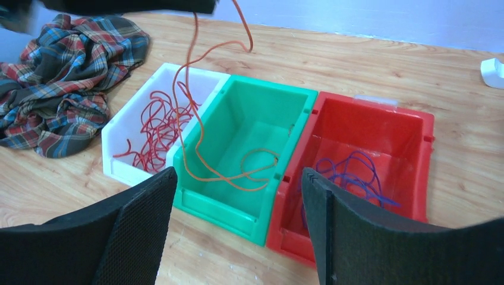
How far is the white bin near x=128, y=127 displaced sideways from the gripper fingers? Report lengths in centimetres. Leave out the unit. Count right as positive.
-16.2
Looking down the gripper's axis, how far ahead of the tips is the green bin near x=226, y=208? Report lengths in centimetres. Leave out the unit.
4.0
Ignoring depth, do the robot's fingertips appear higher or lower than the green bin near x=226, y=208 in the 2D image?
higher
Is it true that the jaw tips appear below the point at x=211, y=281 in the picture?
no
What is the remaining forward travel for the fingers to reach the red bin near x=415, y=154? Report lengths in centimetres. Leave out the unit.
6.8
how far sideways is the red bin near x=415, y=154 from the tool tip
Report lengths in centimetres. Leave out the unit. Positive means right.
16.7
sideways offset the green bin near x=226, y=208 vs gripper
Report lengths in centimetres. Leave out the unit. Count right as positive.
-1.8
